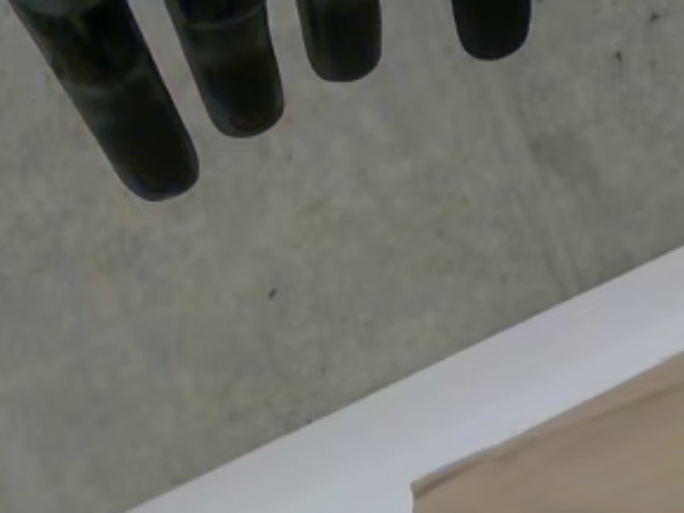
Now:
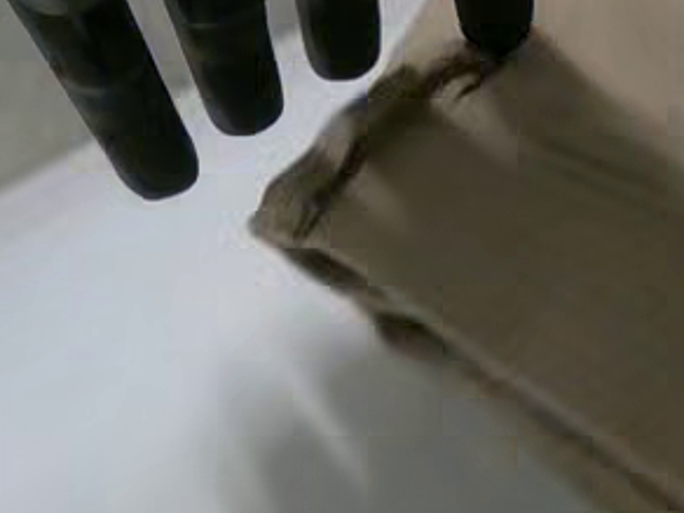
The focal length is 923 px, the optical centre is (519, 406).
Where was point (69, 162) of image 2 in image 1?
[472, 352]
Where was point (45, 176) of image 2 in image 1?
[453, 362]
